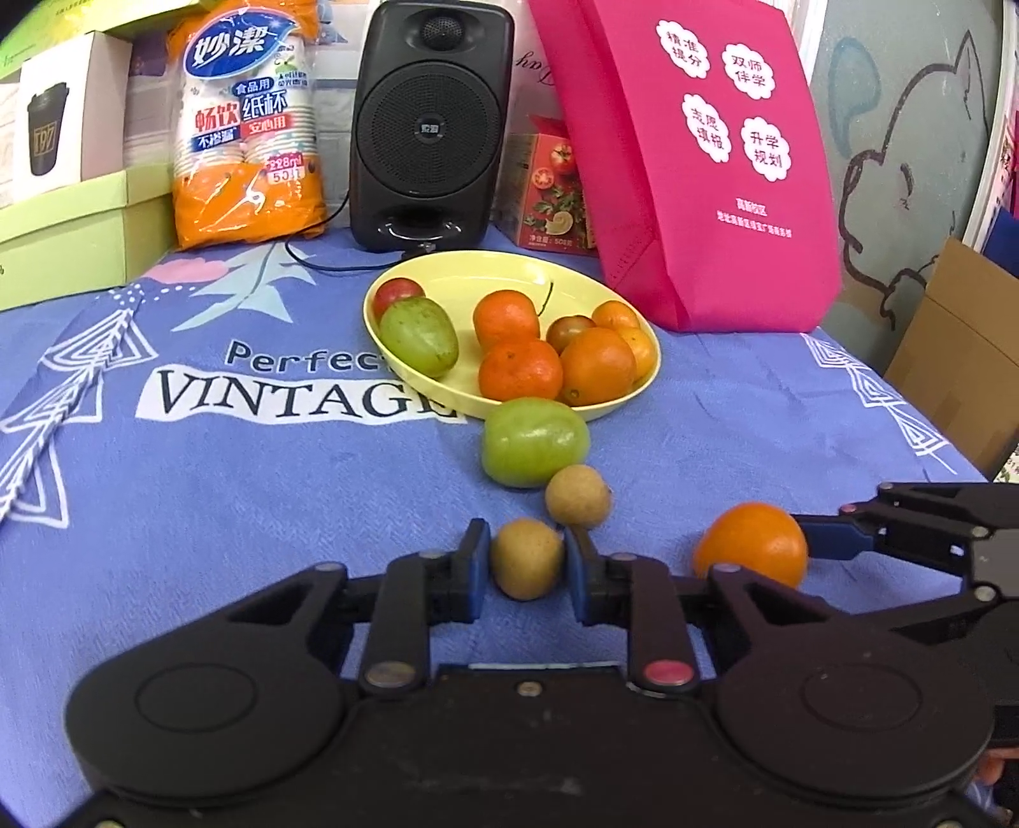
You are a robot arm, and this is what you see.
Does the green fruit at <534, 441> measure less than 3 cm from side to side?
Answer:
no
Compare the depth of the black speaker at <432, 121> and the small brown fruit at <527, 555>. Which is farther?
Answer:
black speaker
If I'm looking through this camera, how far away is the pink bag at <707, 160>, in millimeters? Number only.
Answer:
345
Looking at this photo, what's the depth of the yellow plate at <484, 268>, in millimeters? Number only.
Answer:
348
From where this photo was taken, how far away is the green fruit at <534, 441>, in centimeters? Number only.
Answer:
18.2
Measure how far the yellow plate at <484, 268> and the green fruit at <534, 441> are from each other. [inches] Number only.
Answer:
8.3
